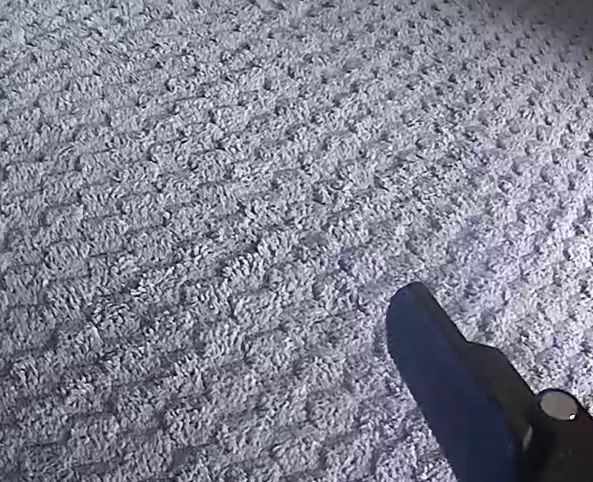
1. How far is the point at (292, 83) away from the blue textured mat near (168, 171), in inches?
5.1 inches
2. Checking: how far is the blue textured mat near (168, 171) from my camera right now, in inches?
13.1 inches or so.
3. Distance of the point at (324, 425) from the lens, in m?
That's 0.266 metres.
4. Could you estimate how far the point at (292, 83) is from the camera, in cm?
About 40.1 centimetres from the camera.
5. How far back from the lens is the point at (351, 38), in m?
It's 0.448 metres away.
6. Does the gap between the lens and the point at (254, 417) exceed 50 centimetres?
No
